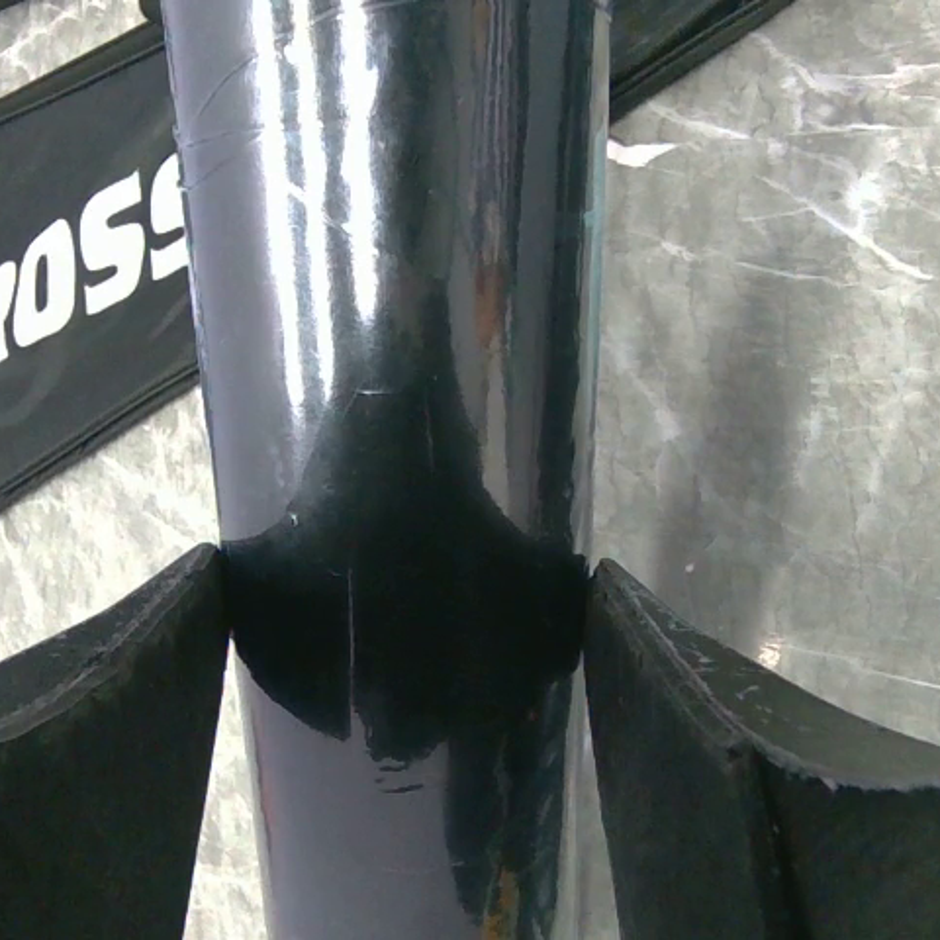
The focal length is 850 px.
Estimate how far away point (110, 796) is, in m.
0.091
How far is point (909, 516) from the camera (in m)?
0.217
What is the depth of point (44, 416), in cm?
37.9
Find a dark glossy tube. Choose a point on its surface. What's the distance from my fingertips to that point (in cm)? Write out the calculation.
Where the fingertips would meet: pixel (415, 574), depth ≈ 14.9 cm
Dark glossy tube: pixel (392, 122), depth ≈ 10.9 cm
Forward = object depth − fingertip depth = 10.9 − 14.9 = -4.0 cm
Right of the fingertips ≈ -0.1 cm
Down from the fingertips ≈ -6.3 cm
Straight-line distance = √(forward² + right² + down²) = √((-4.0)² + (-0.1)² + (-6.3)²) = 7.5 cm
